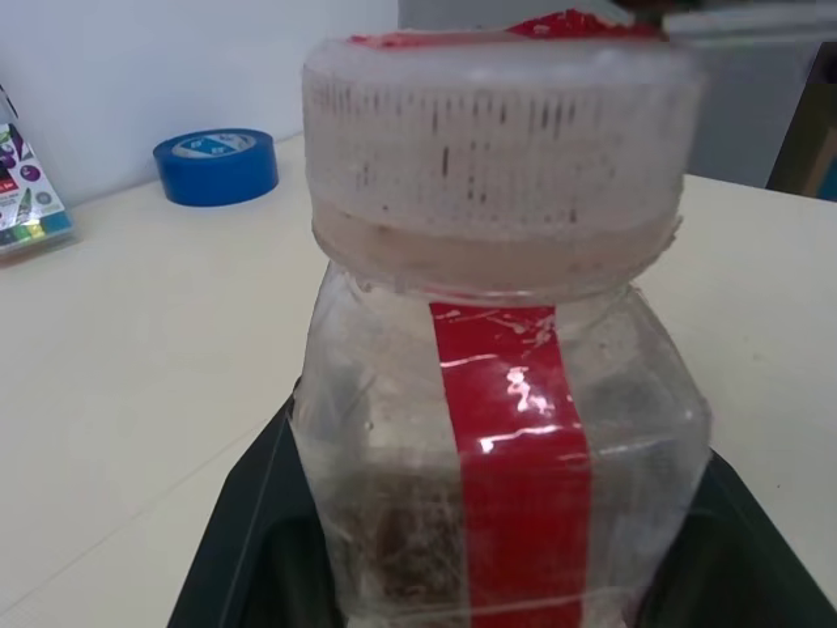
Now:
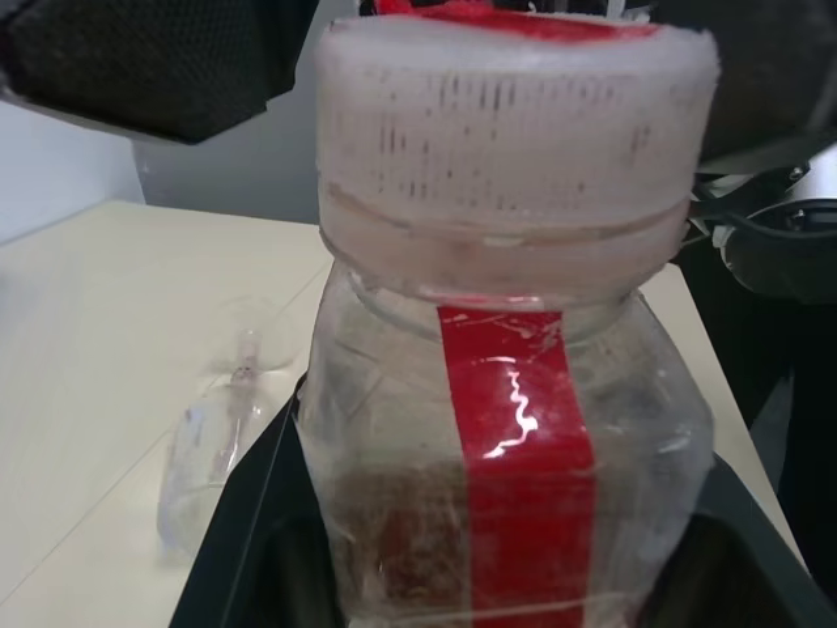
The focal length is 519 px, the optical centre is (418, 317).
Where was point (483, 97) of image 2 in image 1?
moved
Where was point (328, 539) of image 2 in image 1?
on the gripper
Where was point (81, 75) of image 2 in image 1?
out of view
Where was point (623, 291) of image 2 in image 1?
on the gripper
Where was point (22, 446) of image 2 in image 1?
[287, 303]
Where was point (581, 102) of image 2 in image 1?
moved
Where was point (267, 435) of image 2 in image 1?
on the gripper
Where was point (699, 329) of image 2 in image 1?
out of view
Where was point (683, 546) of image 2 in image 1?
on the gripper
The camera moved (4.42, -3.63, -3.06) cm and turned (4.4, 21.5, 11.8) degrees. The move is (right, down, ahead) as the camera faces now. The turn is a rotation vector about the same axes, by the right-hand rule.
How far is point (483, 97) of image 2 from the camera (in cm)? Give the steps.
In image 1: it moved, so can't triangulate
Estimated depth ≈ 5.8 cm
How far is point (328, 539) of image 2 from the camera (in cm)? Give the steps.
In image 1: it moves with the camera, so can't triangulate
Estimated depth ≈ 6.2 cm
